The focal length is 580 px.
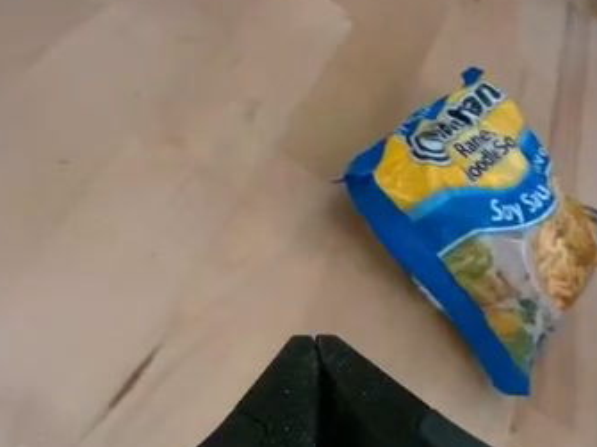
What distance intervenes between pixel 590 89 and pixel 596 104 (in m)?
0.014

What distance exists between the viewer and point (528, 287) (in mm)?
238

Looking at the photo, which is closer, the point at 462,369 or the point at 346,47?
the point at 462,369

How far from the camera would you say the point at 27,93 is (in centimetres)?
21.2

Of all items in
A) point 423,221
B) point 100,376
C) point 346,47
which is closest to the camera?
point 100,376

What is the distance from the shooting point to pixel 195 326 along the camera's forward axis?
195 millimetres

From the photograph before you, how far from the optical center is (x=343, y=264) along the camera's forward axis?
242 millimetres

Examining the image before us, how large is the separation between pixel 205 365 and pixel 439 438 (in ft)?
0.438

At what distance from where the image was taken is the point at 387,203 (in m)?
0.233

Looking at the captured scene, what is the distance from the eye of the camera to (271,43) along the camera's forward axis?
11.74 inches

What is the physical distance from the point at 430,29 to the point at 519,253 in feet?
0.651

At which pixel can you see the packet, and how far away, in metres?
[485, 223], 0.239 metres

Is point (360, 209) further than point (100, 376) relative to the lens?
Yes

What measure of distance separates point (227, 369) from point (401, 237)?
8.9cm

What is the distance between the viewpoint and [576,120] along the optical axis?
16.42 inches

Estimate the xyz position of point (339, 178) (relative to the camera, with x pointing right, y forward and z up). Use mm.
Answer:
(18, 269, 20)

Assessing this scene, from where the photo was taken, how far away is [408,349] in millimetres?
235

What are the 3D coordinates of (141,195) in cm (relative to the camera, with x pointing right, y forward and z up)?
(-5.9, 21.3, 1.1)
